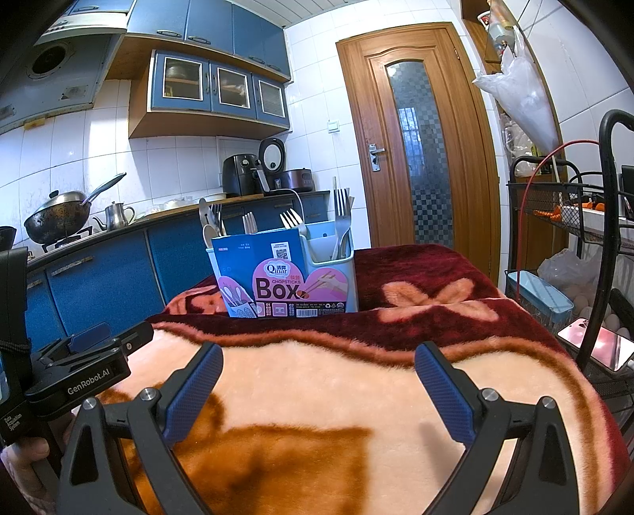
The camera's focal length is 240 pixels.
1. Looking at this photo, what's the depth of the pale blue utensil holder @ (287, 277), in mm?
281 mm.
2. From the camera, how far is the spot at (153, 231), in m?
0.659 m.
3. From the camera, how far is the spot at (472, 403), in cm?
6.0 cm.
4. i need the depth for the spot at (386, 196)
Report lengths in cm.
141.9 cm.
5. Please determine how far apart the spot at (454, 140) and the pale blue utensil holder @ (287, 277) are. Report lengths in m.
1.406 m.
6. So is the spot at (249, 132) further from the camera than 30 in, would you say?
Yes.
